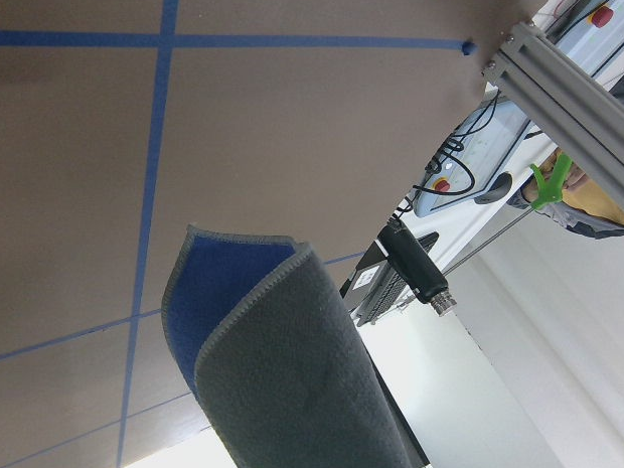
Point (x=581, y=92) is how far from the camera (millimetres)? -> 461
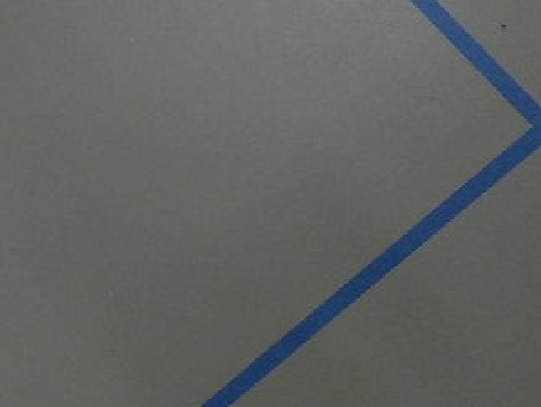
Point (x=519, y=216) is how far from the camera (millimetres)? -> 403
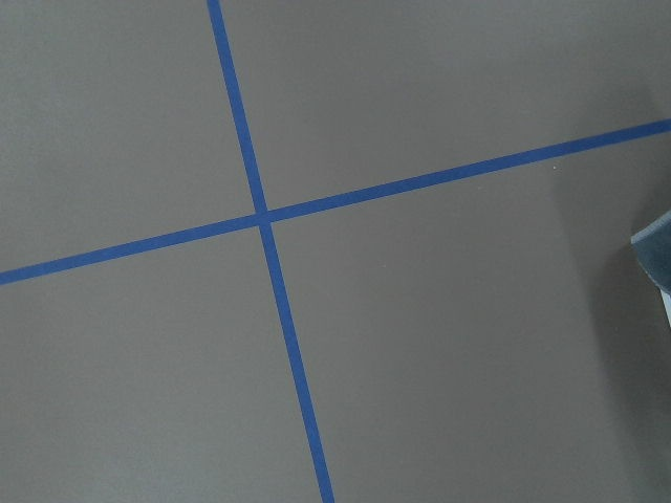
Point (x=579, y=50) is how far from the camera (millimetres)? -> 400
